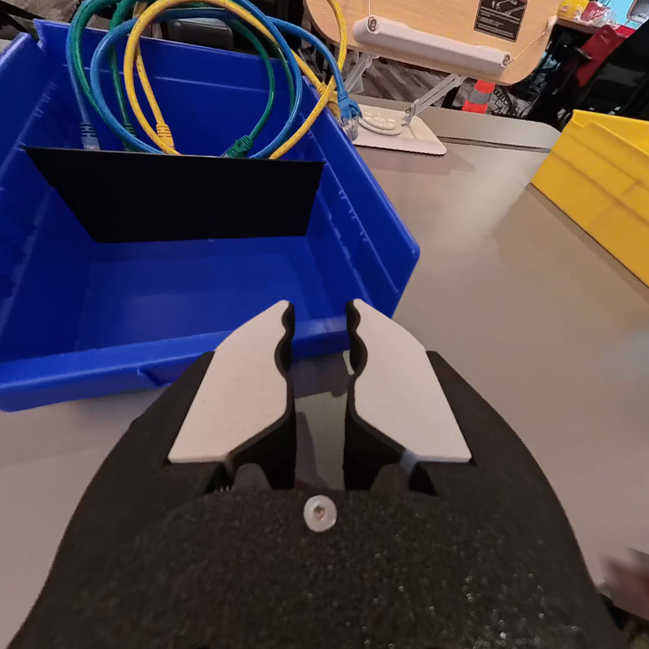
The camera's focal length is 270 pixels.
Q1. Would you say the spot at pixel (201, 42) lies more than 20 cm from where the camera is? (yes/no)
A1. yes

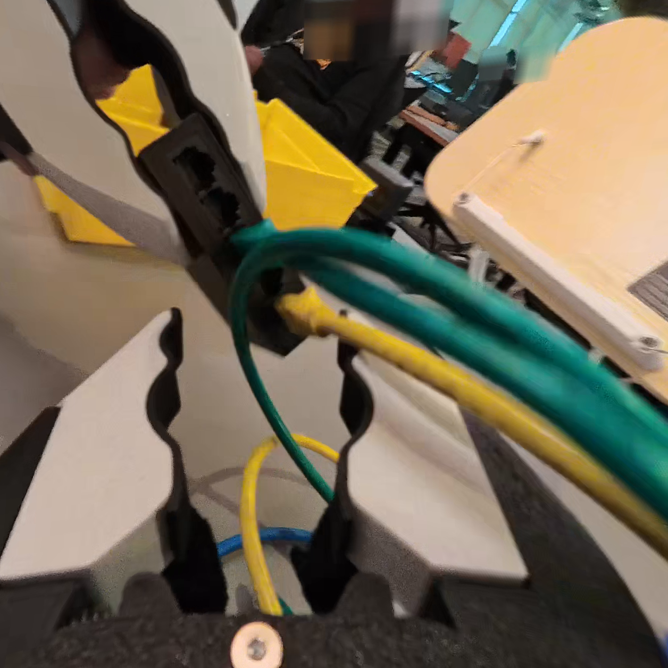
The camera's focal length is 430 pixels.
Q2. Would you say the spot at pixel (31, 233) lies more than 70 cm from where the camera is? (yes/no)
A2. no

